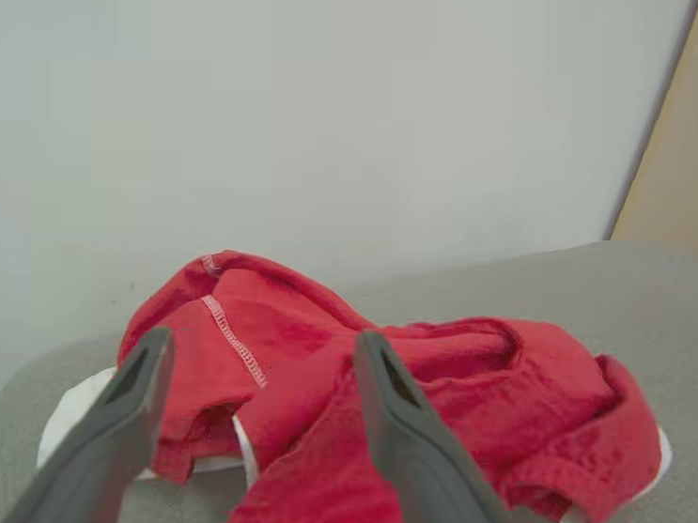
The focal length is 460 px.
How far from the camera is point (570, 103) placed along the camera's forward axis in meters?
0.945

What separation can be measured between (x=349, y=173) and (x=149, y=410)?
26.46 inches

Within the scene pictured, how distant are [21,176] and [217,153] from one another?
0.236 meters

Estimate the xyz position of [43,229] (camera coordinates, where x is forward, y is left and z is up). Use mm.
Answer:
(503, 364, 42)

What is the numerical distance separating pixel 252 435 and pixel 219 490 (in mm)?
85

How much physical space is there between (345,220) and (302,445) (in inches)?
24.03

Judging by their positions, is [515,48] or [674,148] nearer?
[515,48]

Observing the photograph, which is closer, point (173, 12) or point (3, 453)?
point (3, 453)

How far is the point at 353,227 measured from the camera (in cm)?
78.0

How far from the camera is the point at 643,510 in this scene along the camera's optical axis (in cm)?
24.8

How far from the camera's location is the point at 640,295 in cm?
53.7

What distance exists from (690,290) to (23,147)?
29.93 inches

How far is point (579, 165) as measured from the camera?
1053 mm

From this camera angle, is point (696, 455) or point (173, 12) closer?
point (696, 455)

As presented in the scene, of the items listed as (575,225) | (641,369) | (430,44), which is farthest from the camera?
(575,225)

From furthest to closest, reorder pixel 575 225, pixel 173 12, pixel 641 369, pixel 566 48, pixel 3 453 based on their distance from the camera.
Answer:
pixel 575 225, pixel 566 48, pixel 173 12, pixel 641 369, pixel 3 453

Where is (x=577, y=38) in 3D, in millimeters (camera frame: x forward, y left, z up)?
(892, -387, 382)

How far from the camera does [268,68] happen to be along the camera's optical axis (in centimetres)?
60.2

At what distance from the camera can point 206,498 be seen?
0.221 metres

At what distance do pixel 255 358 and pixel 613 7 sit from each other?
38.88 inches

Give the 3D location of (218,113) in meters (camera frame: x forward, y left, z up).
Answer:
(0.584, 0.166, 0.188)

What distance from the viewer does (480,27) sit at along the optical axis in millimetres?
764

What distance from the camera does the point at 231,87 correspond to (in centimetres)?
58.2
